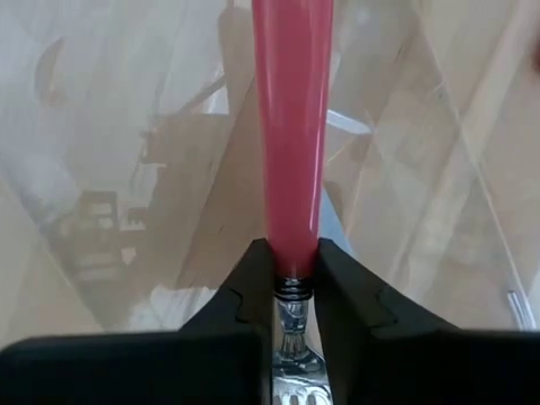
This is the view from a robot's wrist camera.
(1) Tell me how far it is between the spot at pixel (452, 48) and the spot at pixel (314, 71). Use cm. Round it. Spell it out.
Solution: seven centimetres
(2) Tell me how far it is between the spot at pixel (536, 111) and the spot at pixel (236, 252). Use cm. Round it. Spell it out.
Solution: twelve centimetres
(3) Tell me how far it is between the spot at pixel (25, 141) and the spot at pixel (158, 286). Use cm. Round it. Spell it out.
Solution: six centimetres
